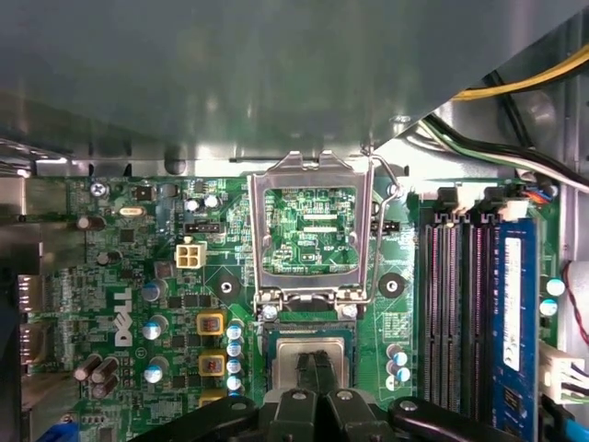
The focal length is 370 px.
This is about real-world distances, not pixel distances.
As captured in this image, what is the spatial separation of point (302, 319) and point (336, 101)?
0.106 metres

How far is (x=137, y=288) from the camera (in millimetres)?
161

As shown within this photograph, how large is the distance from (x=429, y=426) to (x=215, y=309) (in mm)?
98

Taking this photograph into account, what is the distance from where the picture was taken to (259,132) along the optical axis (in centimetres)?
11.3

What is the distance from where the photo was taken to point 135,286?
0.161 metres

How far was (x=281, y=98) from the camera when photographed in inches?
3.18

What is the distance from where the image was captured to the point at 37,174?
0.163 m

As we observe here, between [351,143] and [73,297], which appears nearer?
[351,143]

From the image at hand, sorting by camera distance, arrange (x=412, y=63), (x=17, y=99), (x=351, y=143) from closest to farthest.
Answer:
(x=412, y=63) → (x=17, y=99) → (x=351, y=143)

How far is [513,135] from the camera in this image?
0.176 metres

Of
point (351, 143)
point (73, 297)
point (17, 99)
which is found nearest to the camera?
point (17, 99)

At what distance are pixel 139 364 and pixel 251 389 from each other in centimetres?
5.2

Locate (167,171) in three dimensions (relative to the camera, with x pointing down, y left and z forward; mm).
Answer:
(-24, 57, 164)

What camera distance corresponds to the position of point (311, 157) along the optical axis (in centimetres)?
15.5

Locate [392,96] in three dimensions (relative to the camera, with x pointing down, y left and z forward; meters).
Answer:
(-0.028, -0.021, 0.079)

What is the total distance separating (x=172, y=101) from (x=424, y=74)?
2.16 inches

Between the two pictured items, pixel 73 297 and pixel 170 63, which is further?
pixel 73 297

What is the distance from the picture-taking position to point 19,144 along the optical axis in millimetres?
130

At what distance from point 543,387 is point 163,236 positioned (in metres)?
0.175

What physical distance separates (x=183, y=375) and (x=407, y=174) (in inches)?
5.43

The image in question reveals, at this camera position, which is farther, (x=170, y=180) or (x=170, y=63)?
(x=170, y=180)

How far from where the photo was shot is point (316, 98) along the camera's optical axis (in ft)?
0.265

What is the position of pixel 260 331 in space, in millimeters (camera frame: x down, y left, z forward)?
(47, 15, 163)
